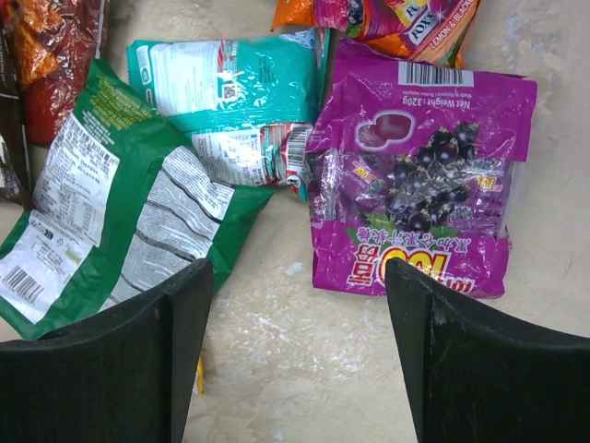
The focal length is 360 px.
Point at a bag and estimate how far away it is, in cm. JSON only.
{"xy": [132, 208], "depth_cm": 27.8}
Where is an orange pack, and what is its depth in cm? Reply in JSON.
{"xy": [415, 29], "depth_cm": 25.9}
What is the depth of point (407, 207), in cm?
24.4
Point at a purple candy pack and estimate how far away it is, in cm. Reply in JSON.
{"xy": [418, 147], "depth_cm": 24.0}
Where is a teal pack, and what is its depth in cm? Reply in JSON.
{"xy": [244, 97], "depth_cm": 26.8}
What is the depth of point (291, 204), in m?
0.30
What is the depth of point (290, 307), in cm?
31.0
